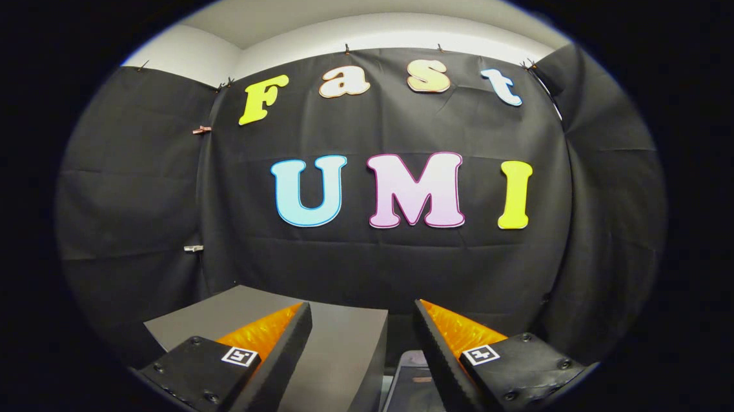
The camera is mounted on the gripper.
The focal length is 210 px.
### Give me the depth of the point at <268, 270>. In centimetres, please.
I'd say 93.3 centimetres.

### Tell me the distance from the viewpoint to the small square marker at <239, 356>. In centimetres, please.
That's 5.7 centimetres.

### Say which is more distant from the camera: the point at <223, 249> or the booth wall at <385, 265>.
That's the point at <223, 249>.

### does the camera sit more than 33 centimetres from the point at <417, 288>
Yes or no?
Yes.

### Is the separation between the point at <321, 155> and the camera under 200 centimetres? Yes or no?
Yes.

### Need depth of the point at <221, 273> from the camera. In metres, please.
That's 1.004 metres.

